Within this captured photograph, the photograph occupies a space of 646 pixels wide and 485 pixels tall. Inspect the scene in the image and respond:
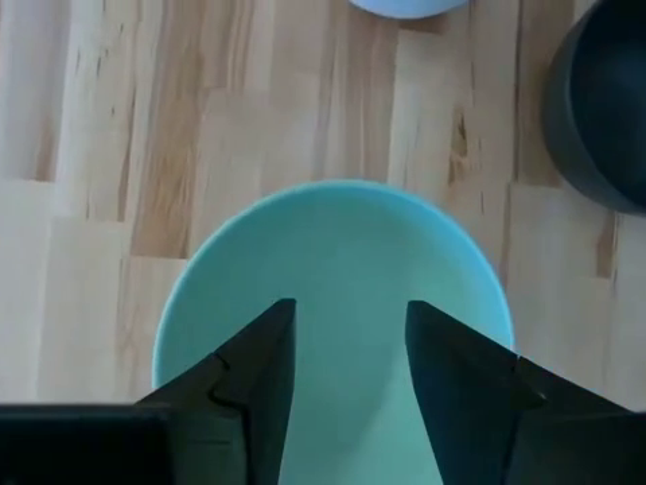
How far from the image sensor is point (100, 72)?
0.292 metres

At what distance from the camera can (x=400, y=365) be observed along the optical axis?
0.250m

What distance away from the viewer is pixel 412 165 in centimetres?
31.5

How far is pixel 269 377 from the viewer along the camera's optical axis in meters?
0.071

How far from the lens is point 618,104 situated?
0.317m

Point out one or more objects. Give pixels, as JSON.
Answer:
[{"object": "pale mint green bowl", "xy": [329, 291]}]

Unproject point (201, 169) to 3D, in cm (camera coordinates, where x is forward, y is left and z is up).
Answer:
(29.9, 8.4, 5.0)

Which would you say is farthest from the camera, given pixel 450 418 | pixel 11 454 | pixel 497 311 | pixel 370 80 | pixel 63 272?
pixel 370 80

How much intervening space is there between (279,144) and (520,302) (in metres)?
0.210

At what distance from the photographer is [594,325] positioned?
0.329 meters

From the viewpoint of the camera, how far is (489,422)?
67 millimetres

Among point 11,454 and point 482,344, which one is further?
point 482,344

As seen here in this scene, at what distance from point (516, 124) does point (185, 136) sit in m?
0.240

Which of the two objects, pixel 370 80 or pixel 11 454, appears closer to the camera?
pixel 11 454

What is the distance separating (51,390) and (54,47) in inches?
9.00

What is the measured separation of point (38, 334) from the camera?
11.20 inches

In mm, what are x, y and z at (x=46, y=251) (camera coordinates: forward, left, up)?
(286, 184, -6)

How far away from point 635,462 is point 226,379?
51mm
